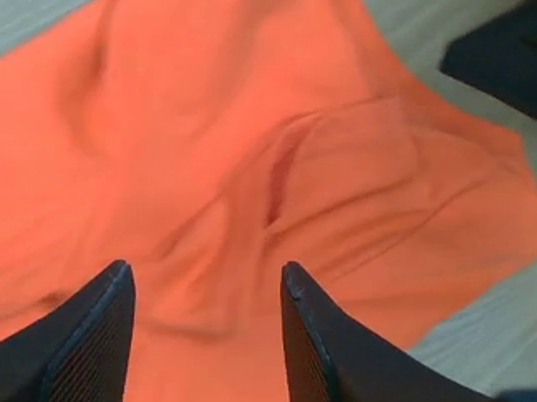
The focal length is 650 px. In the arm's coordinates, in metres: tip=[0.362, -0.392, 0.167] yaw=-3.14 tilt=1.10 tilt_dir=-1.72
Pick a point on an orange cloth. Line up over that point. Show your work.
Orange cloth: at (217, 124)
Spot straight below the gripper: (123, 299)
Error right in the picture ≈ 0.038 m
Error up in the picture ≈ 0.079 m
Picture right, in the arm's axes = (cos(yaw), sin(yaw)) = (cos(-3.14), sin(-3.14)) = (-1.000, -0.002)
Picture up, in the arm's axes = (-sin(yaw), cos(yaw)) = (0.002, -1.000)
Move = error right * picture right + error up * picture up = 0.038 * (-1.000, -0.002) + 0.079 * (0.002, -1.000) = (-0.038, -0.079) m
Target = tip + move = (0.362, -0.392) + (-0.038, -0.079) = (0.324, -0.471) m
Length of the move = sqrt((-0.038)^2 + (-0.079)^2) = 0.088 m
Lined up already (within 0.02 m)? 0.088 >= 0.02, so no
